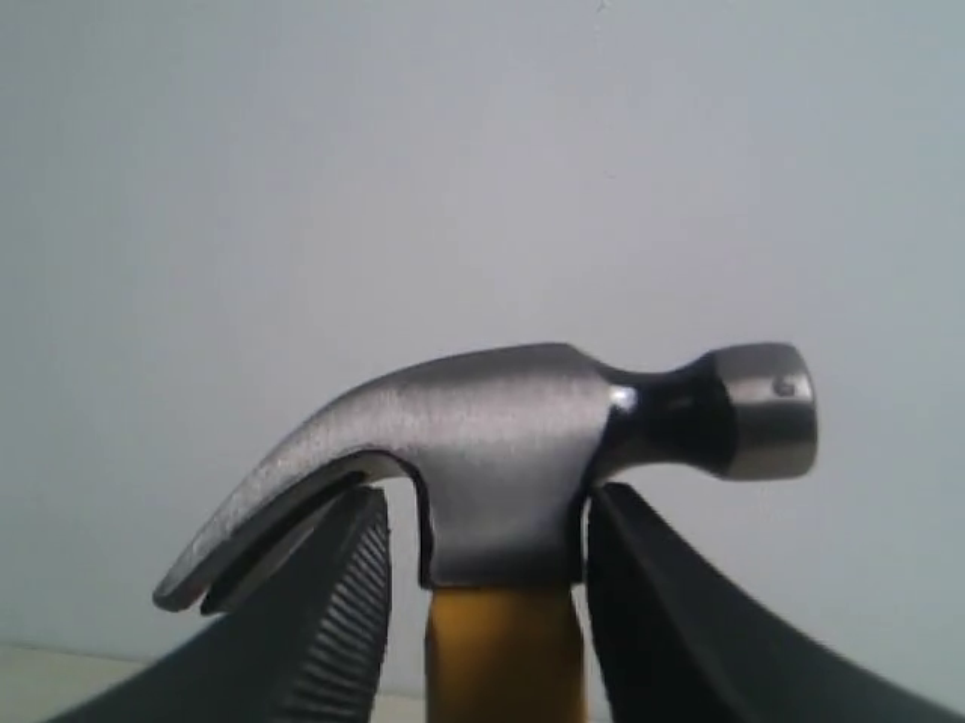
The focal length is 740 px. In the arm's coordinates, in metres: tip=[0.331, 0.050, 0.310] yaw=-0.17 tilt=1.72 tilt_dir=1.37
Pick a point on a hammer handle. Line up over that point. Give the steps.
Hammer handle: at (504, 648)
Where the gripper would land: (490, 538)
Gap right in the picture ≈ 0.000 m
Gap up in the picture ≈ -0.012 m
Picture right, in the arm's axes = (cos(yaw), sin(yaw)) = (cos(-0.17), sin(-0.17)) = (0.986, -0.169)
Picture up, in the arm's axes = (-sin(yaw), cos(yaw)) = (0.169, 0.986)
Move = gap right × picture right + gap up × picture up = 0.000 × (0.986, -0.169) + (-0.012) × (0.169, 0.986) = (-0.002, -0.012) m
Goal = tip + move = (0.331, 0.050) + (-0.002, -0.012) = (0.329, 0.038) m
Length of the move = √((-0.002)² + (-0.012)²) = 0.012 m
Already lined up (within 0.02 m)? 0.012 < 0.02, so yes
